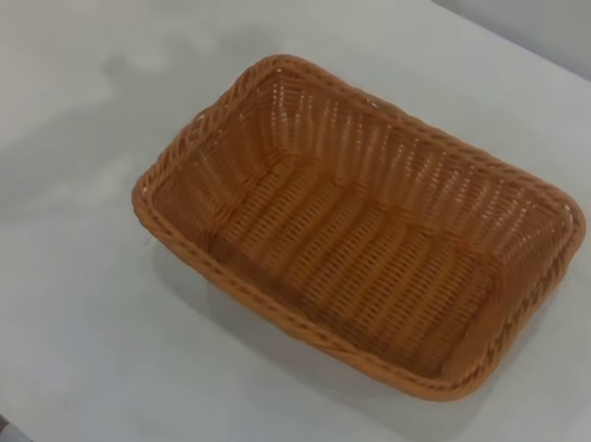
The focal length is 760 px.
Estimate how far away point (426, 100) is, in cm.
72.2
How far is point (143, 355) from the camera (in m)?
0.607
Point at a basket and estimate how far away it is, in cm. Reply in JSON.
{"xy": [393, 246], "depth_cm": 63.4}
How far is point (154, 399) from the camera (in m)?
0.590
